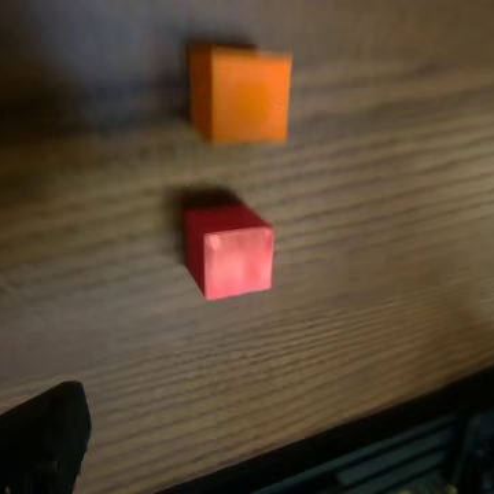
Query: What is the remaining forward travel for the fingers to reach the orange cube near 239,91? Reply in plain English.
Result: Depth-wise, along the approach, the orange cube near 239,91 lies in front of the fingers by 6.8 centimetres.
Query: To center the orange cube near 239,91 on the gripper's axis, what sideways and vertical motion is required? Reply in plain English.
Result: The in-plane displacement from the gripper axis to the orange cube near 239,91 amounts to 2.1 centimetres to the left and 5.7 centimetres up.
